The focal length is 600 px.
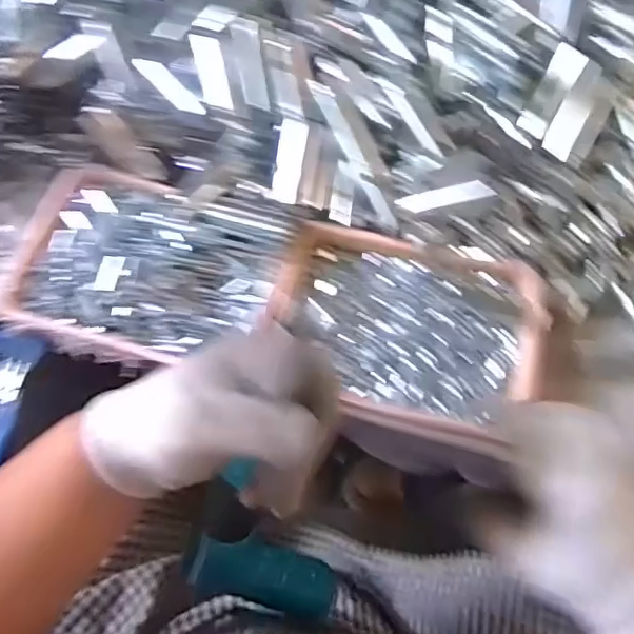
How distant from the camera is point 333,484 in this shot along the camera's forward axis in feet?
3.228

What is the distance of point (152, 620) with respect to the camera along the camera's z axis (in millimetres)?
542

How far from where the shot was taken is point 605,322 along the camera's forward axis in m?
0.490

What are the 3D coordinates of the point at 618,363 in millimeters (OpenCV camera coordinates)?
(248, 37, 481)

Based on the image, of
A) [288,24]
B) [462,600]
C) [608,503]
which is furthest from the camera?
[462,600]

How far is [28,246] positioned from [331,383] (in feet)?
1.077

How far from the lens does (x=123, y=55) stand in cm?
49.3

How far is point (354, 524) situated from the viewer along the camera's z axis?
0.986 m

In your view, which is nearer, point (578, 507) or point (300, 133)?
point (578, 507)

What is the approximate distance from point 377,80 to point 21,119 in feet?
1.012

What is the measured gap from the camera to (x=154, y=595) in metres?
0.554

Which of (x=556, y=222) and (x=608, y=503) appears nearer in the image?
(x=608, y=503)

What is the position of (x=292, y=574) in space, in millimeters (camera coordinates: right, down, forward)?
(-14, 168, 422)

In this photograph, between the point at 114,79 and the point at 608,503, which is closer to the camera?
the point at 608,503

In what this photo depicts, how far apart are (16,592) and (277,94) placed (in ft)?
1.209

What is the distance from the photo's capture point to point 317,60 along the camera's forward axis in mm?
471

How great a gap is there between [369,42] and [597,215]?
0.235 metres

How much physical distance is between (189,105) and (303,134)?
0.302 ft

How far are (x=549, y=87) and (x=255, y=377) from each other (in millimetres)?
335

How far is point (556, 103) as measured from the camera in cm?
45.1

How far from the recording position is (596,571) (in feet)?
1.073

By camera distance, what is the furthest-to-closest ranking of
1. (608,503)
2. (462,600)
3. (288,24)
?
(462,600), (288,24), (608,503)

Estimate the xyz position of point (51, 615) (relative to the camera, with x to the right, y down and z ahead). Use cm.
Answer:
(-14.3, 16.0, 36.1)
